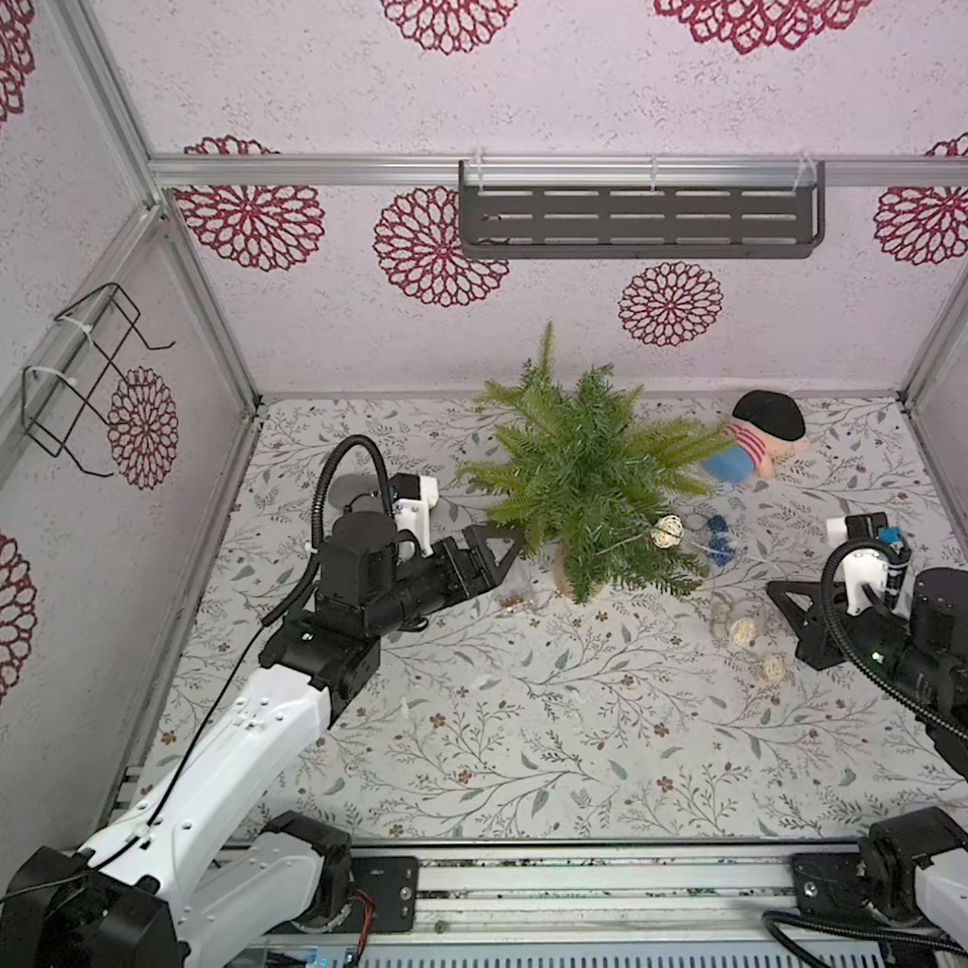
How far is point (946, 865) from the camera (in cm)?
63.7
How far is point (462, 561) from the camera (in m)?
0.695
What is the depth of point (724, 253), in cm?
95.5
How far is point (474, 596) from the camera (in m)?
0.688
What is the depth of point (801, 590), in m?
0.694
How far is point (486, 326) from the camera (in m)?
1.154
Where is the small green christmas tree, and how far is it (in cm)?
(586, 475), 76.9 cm
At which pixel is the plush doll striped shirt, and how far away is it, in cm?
(765, 427), 109.1 cm
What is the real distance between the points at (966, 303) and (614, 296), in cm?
55.4
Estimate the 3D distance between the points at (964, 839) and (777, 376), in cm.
79.9
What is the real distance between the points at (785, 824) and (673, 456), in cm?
44.1
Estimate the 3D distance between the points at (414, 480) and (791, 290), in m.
0.733
